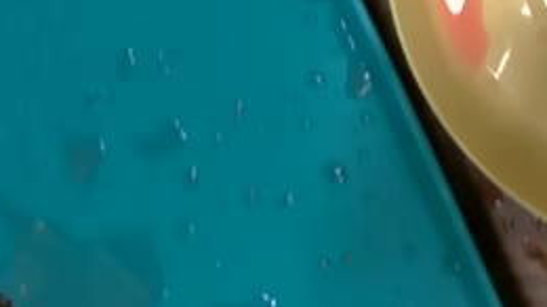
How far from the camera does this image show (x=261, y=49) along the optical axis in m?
0.241

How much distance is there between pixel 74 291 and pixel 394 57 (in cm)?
17.5

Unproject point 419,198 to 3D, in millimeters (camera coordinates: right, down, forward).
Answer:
(51, 15, 232)

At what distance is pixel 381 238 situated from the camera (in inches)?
9.55

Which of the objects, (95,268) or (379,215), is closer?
(379,215)

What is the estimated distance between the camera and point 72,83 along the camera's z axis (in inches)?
10.94

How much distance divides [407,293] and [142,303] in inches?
4.46

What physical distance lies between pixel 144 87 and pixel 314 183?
0.247ft

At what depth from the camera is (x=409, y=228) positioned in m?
0.237

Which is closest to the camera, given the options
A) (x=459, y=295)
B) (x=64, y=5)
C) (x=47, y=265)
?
(x=459, y=295)

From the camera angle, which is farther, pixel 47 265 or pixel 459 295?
pixel 47 265

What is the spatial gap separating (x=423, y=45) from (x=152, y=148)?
11.9 cm

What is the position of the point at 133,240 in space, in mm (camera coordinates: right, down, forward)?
(-55, 34, 287)

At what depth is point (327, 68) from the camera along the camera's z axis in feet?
0.763

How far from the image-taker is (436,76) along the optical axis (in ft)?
0.656

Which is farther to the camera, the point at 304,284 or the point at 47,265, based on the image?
the point at 47,265

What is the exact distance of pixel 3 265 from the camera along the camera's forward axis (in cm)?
32.1

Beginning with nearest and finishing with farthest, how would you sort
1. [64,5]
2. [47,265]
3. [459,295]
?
1. [459,295]
2. [64,5]
3. [47,265]

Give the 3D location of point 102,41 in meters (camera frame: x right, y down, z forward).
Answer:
(-0.065, -0.044, 0.267)

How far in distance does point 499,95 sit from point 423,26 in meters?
0.033

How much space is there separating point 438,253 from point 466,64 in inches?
2.72

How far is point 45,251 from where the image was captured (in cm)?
30.9

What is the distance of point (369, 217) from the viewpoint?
242mm
